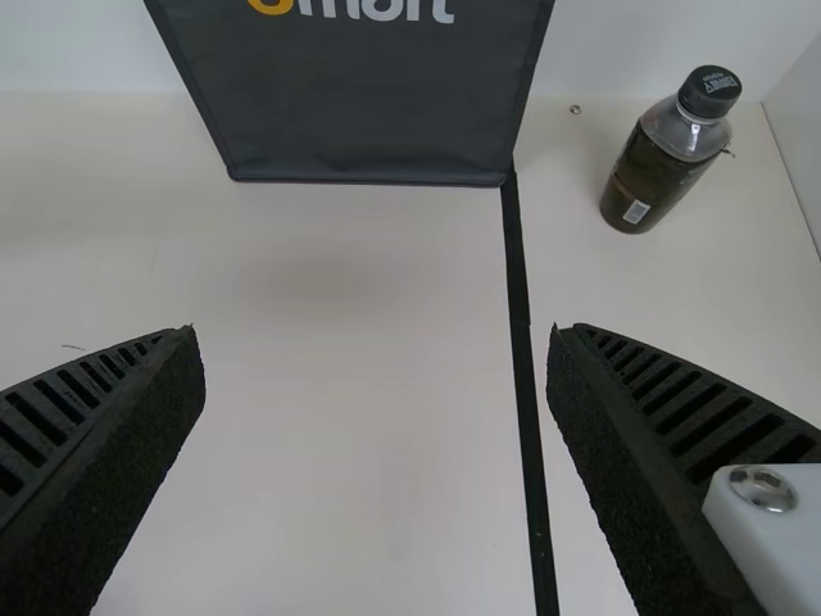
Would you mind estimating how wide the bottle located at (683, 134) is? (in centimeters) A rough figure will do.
I'd put it at 7 centimeters.
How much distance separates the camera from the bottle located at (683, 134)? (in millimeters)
That's 400 millimeters.
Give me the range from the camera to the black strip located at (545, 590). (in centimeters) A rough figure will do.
38 centimeters from the camera.
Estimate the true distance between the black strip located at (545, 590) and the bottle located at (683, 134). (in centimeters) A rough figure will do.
37 centimeters
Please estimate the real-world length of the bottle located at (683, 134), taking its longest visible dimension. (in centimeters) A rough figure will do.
Somewhere around 16 centimeters.
